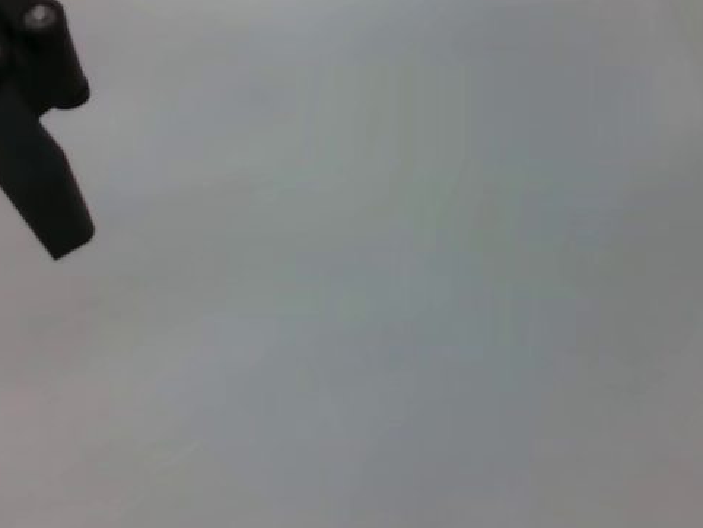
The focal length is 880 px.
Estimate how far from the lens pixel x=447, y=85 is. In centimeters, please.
27.7 centimeters, roughly.

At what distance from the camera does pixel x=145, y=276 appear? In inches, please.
Looks like 10.5 inches.

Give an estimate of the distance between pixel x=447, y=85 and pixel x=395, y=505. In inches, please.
Roughly 5.1 inches in a straight line.

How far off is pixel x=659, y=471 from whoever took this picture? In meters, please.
0.216 meters.

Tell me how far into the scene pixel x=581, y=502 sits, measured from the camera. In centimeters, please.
The camera is 21.5 centimeters from pixel x=581, y=502.

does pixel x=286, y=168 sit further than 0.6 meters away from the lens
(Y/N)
N

